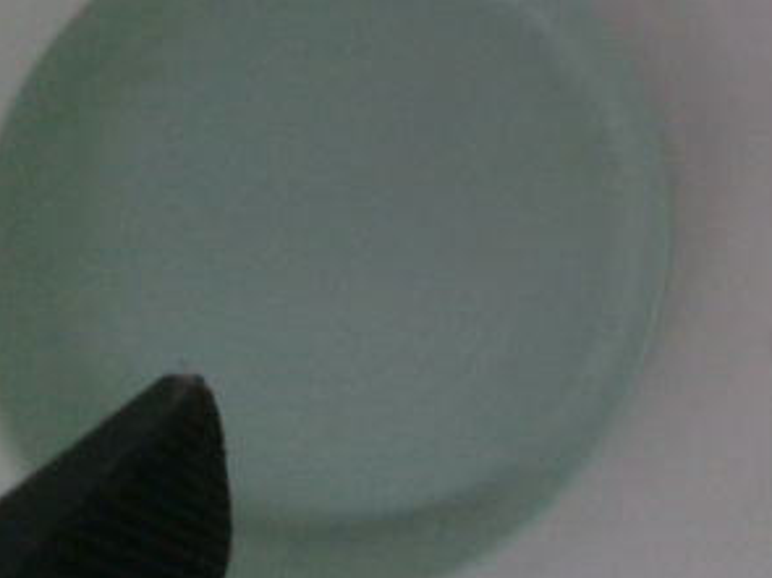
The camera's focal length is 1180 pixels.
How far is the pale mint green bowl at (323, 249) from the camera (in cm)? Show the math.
Actual size ≈ 18.1 cm
Edges: (43, 55), (606, 428)
Size in the image = sqrt((606 - 43)^2 + (428 - 55)^2) = 675 px
Distance = focal length * actual size / size in the image = 1180 * 18.1 / 675 = 31.6 cm
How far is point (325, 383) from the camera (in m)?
0.307
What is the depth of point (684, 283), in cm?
30.6
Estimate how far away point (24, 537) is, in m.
0.084
